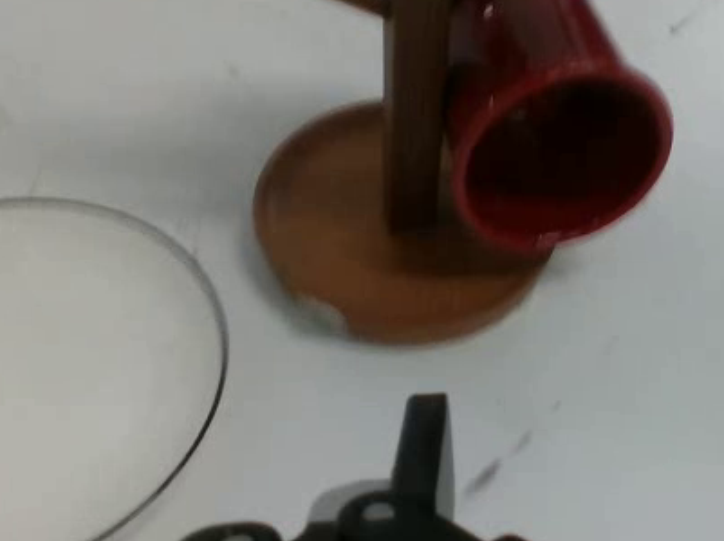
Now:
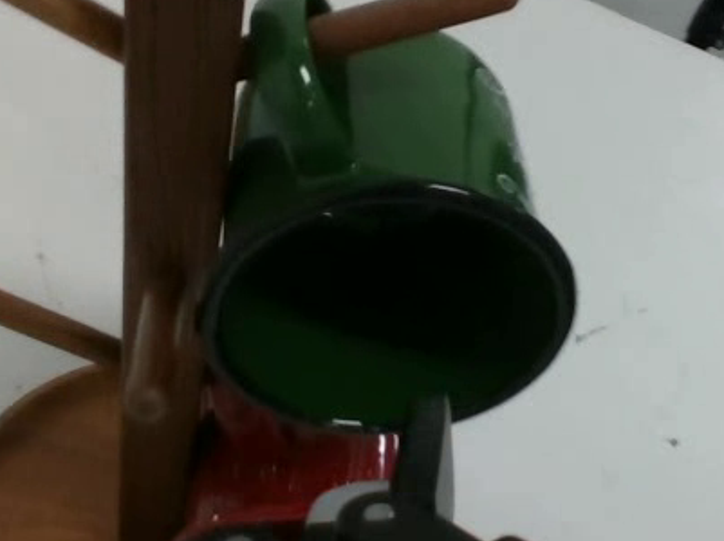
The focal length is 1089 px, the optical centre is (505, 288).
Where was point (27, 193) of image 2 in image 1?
[201, 30]
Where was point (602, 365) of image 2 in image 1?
[699, 44]
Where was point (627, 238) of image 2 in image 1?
out of view
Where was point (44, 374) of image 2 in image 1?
[274, 145]
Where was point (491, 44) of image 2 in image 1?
out of view
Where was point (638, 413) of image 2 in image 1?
out of view
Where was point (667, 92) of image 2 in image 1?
out of view
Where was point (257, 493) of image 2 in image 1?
[514, 82]
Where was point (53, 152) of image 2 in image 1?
out of view
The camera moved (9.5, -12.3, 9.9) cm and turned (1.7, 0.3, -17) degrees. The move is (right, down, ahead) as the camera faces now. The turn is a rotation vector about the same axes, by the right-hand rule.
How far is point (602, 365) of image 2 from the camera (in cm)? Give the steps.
Same point in image 1: (699, 44)
Lens distortion: small
Without the rotation = (699, 44) rotated by (-1.7, -0.3, 17) degrees = (750, 143)
Parallax in y = 143 − 365 = -222 px
Pixels from centre = 143 − 288 = -145 px
Depth = (focal length × move down − pixels from centre × move ahead) / parallax = (1089 × (-12.3) − (-145) × 9.9) / (-222) = (-13394.7 − (-1435.5)) / (-222) = -11959.2 / (-222) = 53.9 cm
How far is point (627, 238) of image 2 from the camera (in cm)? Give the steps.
Same point in image 1: out of view, so can't triangulate
Estimated depth ≈ 59.5 cm
